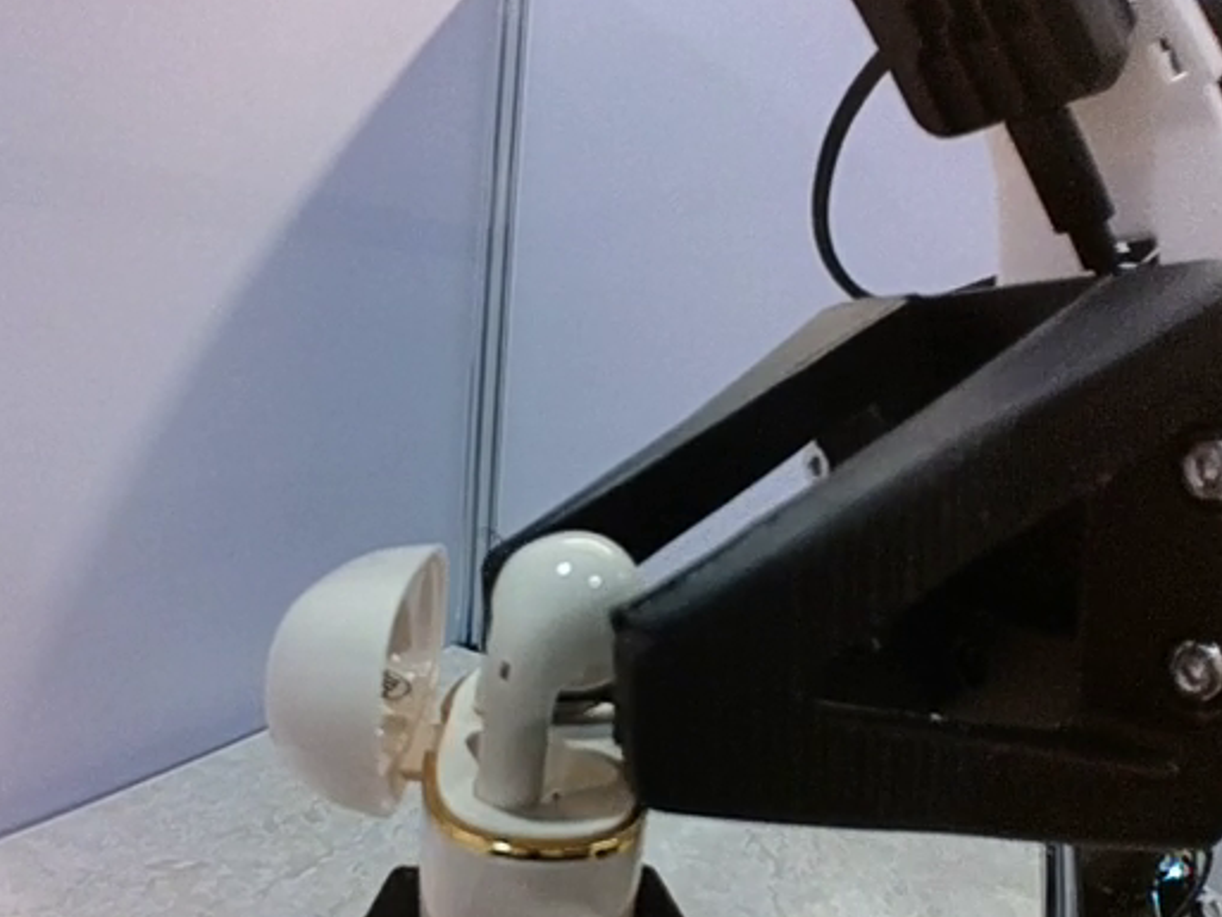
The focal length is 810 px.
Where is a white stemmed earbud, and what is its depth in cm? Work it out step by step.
Location: (560, 589)
Endpoints: (502, 809), (581, 534)
Apparent span = sqrt((581 - 502)**2 + (809 - 534)**2) = 286 px
Real span ~ 2.6 cm
Depth = focal length * real span / apparent span = 810 * 2.6 / 286 = 7.4 cm
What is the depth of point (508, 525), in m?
1.028
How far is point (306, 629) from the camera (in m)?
0.076
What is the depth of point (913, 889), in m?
0.523
